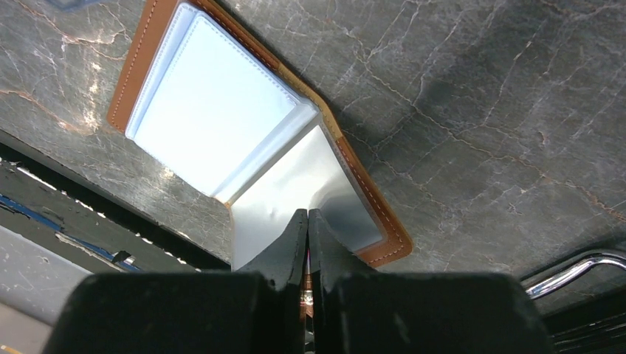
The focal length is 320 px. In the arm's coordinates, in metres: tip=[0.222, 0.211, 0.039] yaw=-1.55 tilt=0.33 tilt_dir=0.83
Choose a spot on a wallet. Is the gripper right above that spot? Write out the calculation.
Wallet: at (214, 107)
Spot straight below the gripper: (314, 200)
Gap right in the picture ≈ -0.054 m
Gap up in the picture ≈ 0.037 m
Picture right, in the arm's axes = (cos(yaw), sin(yaw)) = (cos(-1.55), sin(-1.55)) = (0.021, -1.000)
Picture up, in the arm's axes = (-sin(yaw), cos(yaw)) = (1.000, 0.021)
Move = gap right × picture right + gap up × picture up = -0.054 × (0.021, -1.000) + 0.037 × (1.000, 0.021) = (0.036, 0.055) m
Target = tip + move = (0.222, 0.211) + (0.036, 0.055) = (0.258, 0.266) m
Distance to move = √(0.036² + 0.055²) = 0.066 m
Lined up (within 0.02 m)? 0.066 ≥ 0.02, so no
